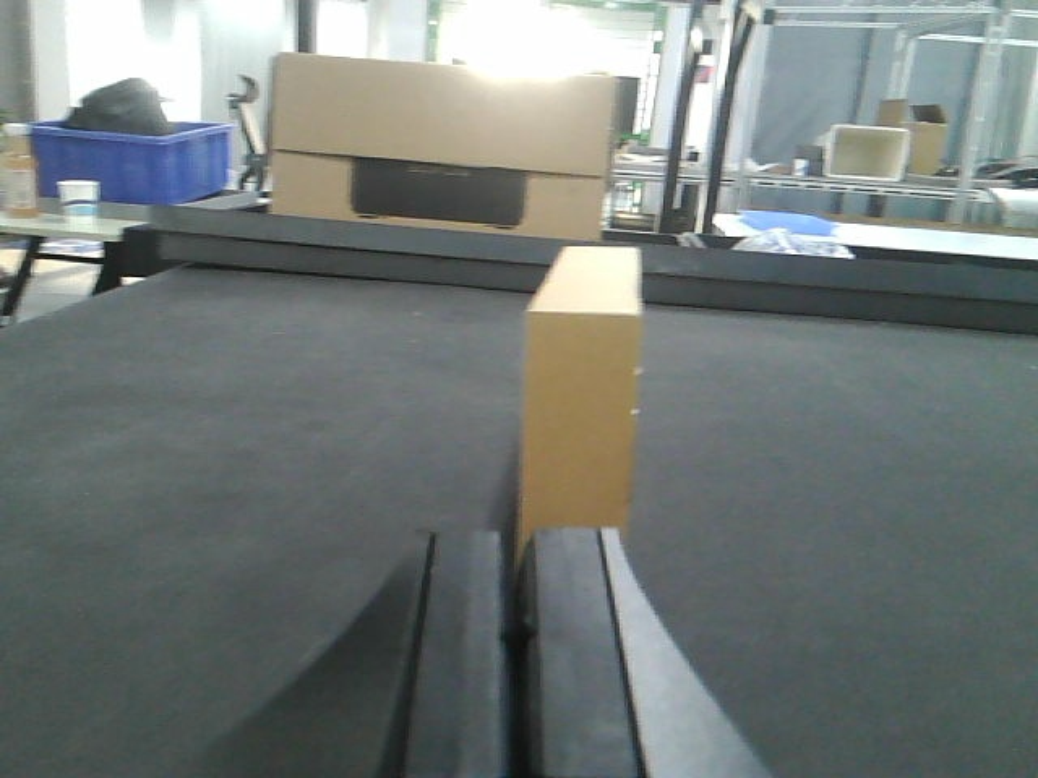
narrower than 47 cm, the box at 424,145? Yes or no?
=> Yes
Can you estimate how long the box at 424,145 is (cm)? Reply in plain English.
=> The object referred to as the box at 424,145 is roughly 46.5 cm long.
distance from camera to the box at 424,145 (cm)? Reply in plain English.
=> The range from the camera to the box at 424,145 is 108.9 cm.
